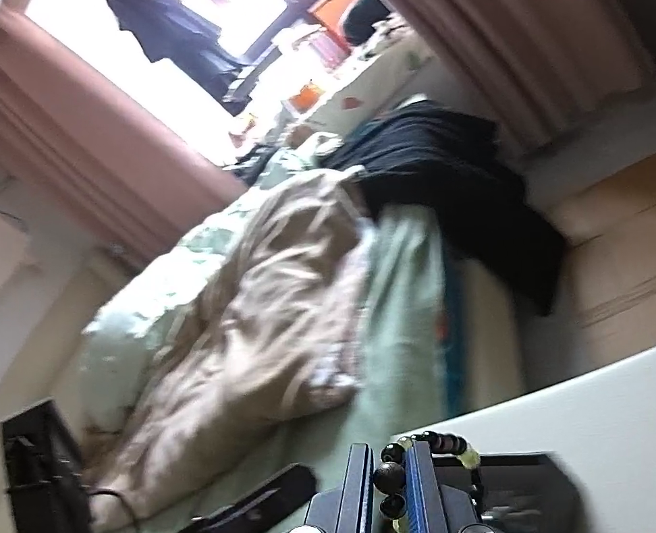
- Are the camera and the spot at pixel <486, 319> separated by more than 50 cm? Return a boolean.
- True
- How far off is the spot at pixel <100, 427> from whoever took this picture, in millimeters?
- Approximately 1333 mm.
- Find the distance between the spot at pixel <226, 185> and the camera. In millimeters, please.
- Approximately 1840 mm.
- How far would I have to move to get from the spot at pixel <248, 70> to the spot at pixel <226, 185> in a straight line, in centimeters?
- Approximately 53.5 cm.
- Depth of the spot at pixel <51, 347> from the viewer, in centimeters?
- Approximately 188.0 cm.
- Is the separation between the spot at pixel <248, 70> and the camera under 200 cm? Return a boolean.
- True
